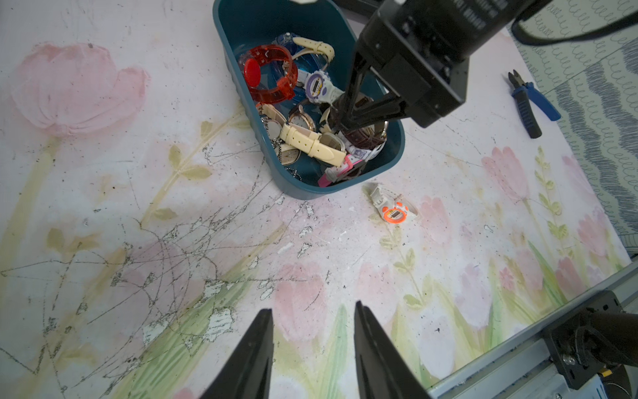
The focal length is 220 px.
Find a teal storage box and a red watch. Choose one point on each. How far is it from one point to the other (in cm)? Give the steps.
Teal storage box: pixel (249, 21), depth ≈ 27.6 cm
Red watch: pixel (260, 56), depth ≈ 27.2 cm
Offset across the image ≈ 4.5 cm
Depth offset = 27.6 − 27.2 = 0.4 cm
Total distance = √(offset across the image² + depth offset²) = √(4.5² + 0.4²) = 4.5 cm
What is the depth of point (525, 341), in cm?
30.9
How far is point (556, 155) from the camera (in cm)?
47.5
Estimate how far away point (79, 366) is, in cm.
17.3
